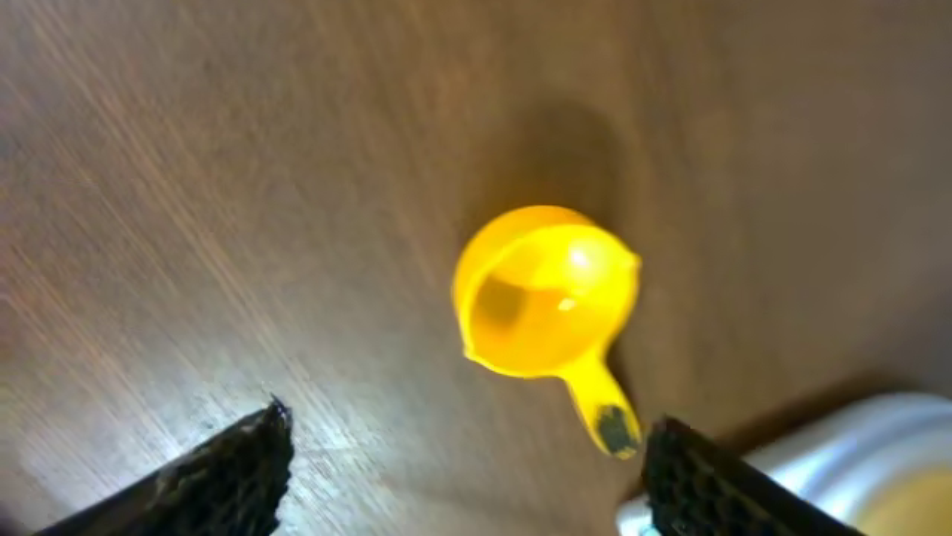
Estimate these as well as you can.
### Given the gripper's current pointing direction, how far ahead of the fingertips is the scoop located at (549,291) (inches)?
4.2 in

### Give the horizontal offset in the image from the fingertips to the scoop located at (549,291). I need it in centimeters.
3.1 cm right

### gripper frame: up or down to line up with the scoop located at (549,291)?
down

